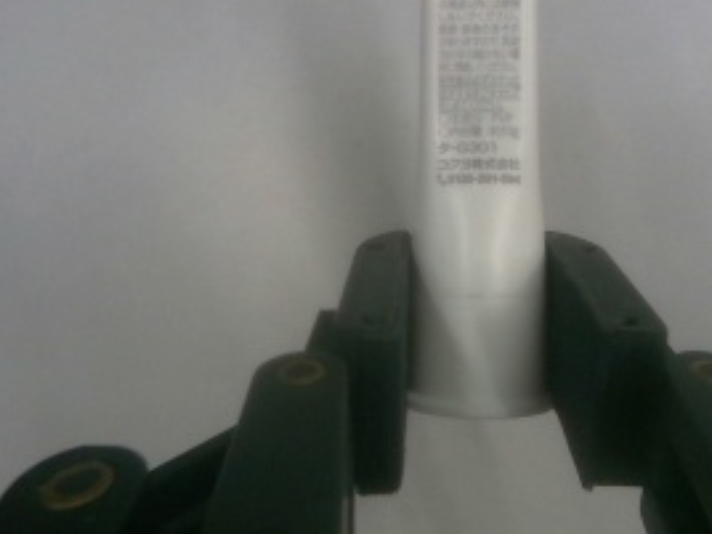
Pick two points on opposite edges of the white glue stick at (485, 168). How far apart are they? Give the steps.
Actual size ≈ 1.6 cm
Opposite edges: (421, 168), (537, 168)
Size in the image = 537 - 421 = 116 px
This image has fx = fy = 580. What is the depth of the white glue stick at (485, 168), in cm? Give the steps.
Depth = focal length · actual size / size in the image = 580 · 1.6 / 116 = 8.0 cm
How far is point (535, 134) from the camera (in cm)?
8.1
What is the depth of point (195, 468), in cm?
6.4
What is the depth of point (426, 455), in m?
0.135
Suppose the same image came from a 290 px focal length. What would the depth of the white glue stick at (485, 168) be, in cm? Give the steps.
Depth = focal length · actual size / size in the image = 290 · 1.6 / 116 = 4.0 cm
